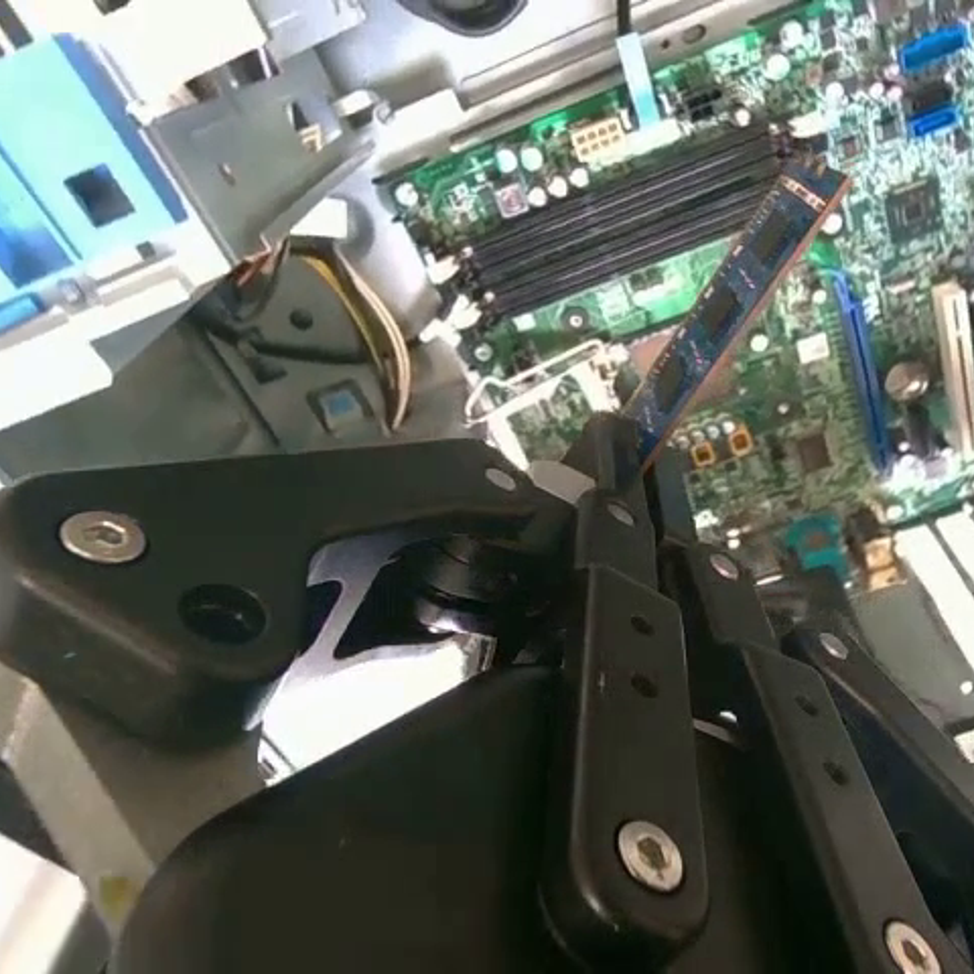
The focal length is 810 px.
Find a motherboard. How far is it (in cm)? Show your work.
Location: (879, 400)
Opposite edges: (687, 60), (883, 582)
Span in the image = sqrt((883 - 687)^2 + (582 - 60)^2) = 558 px
Real span ≈ 25.2 cm
Distance from the camera = focal length * real span / span in the image = 810 * 25.2 / 558 = 36.6 cm
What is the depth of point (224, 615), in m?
0.071
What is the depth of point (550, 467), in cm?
13.2
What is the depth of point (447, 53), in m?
0.305
